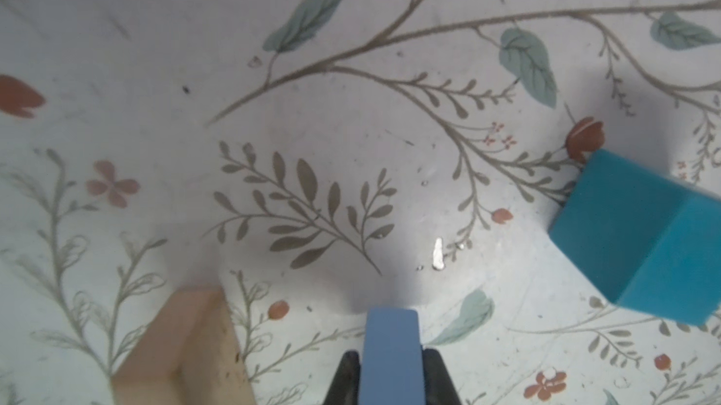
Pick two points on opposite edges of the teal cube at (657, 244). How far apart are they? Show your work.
True size ≈ 3.0 cm
Opposite edges: (631, 308), (684, 183)
Apparent size = sqrt((684 - 631)^2 + (308 - 183)^2) = 136 px
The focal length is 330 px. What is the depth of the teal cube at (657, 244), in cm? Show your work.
Depth = focal length * true size / apparent size = 330 * 3.0 / 136 = 7.3 cm
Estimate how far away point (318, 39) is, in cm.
7.8
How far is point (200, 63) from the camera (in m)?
0.078
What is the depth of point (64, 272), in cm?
9.4
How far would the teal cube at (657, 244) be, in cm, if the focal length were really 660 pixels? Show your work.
Depth = focal length * true size / apparent size = 660 * 3.0 / 136 = 14.6 cm
